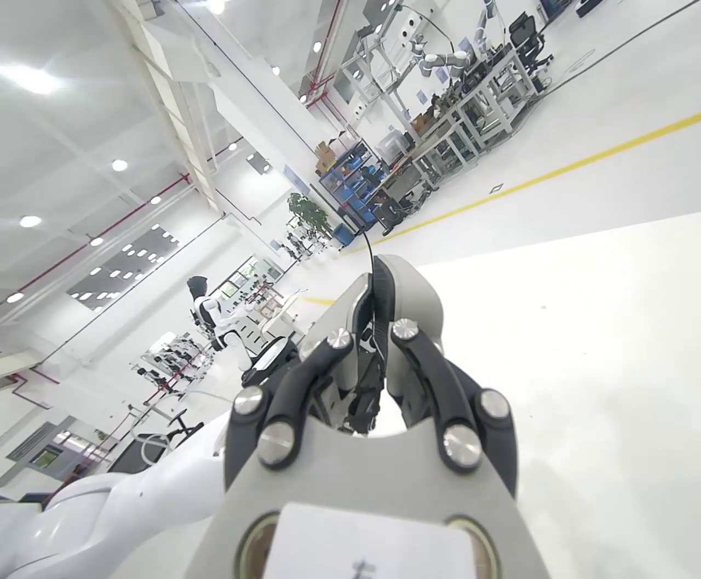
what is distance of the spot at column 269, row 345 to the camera about 303.6 centimeters
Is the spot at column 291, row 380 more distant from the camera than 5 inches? no
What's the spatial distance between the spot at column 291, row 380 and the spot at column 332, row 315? about 3.2 centimeters
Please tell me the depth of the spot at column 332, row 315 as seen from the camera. about 10.2 centimeters
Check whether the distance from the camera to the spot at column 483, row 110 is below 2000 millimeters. no
